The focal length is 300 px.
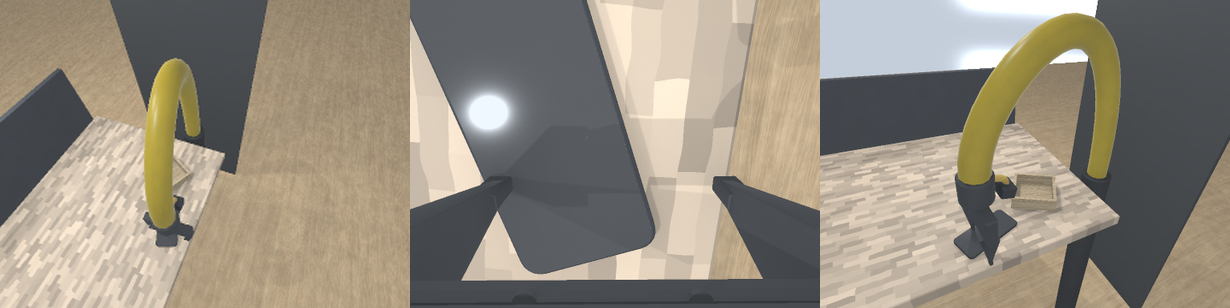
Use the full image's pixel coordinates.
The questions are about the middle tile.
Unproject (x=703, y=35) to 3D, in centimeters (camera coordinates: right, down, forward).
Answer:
(3.7, -5.0, 12.8)

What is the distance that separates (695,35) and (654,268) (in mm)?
115

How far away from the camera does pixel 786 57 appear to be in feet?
2.813

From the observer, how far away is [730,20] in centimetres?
12.6

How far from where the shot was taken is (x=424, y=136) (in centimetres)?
14.1

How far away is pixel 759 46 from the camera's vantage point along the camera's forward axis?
851 mm

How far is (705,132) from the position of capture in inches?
5.47

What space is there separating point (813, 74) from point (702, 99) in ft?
3.053

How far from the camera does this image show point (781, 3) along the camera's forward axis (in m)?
0.820

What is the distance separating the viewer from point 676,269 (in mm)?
159

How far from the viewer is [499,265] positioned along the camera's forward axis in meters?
0.160

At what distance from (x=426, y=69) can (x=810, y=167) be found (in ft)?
3.516

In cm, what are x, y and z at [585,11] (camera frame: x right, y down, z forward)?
(-1.1, -5.6, 11.8)

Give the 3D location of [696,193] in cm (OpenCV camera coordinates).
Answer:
(4.0, 1.9, 14.7)

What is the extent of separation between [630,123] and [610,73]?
2.4cm

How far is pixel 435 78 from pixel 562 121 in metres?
0.060

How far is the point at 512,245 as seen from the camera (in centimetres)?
15.7
